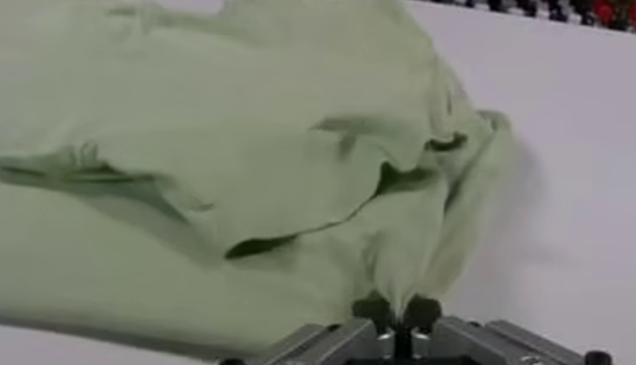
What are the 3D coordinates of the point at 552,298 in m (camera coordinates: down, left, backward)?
(0.057, -0.115, -0.261)

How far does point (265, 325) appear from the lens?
0.257 m

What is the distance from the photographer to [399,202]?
0.938 ft

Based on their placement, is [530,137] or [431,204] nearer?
[431,204]

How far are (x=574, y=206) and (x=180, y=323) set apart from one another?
233 mm

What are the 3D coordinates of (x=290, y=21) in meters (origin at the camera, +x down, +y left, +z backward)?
(-0.133, 0.021, -0.467)

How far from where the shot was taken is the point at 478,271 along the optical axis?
0.901 ft

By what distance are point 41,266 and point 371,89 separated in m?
0.228

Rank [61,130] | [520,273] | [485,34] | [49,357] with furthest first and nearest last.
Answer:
[485,34] > [61,130] > [520,273] > [49,357]

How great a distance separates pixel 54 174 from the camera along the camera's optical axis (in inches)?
12.17

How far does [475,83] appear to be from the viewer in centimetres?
44.7

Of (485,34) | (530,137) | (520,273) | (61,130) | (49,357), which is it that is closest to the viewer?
(49,357)

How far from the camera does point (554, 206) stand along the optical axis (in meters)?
0.325

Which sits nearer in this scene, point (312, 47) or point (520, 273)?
point (520, 273)

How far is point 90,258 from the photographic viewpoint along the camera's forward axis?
265 millimetres

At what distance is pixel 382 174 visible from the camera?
30.3cm

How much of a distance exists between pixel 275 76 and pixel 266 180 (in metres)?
0.135

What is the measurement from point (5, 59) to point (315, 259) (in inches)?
11.15

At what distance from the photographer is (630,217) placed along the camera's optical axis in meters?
0.317

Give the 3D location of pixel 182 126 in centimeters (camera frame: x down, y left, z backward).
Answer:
(-3.2, 7.8, -33.9)

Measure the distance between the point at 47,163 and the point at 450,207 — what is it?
0.699ft

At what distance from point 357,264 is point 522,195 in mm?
127

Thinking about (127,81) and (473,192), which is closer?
(473,192)
